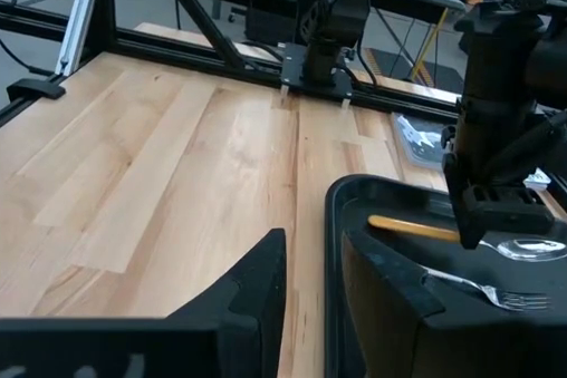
Question: Is the fork less than 200 millimeters from the gripper's fingertips?
Answer: No.

Question: Tell me how far the end effector's fingertips are from the spoon near column 530, row 250. (in mm) Reply in plain English.
Answer: The spoon near column 530, row 250 lies roughly 417 millimeters from the fingertips.

